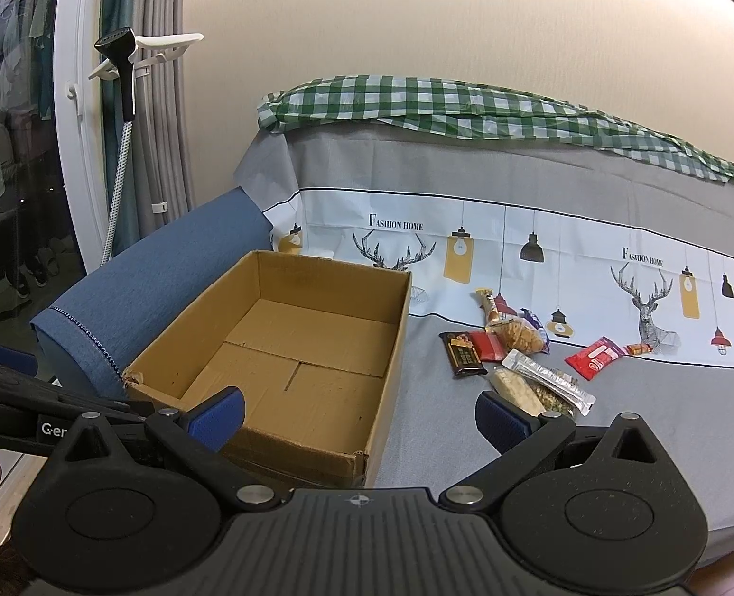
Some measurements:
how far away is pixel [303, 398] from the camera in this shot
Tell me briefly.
About 44.7 cm.
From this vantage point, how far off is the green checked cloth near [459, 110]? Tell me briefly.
Estimated at 69.5 cm.
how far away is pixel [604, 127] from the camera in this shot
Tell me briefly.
That's 63.1 cm.
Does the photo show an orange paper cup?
nope
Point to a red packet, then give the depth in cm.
[599, 356], 55.1 cm
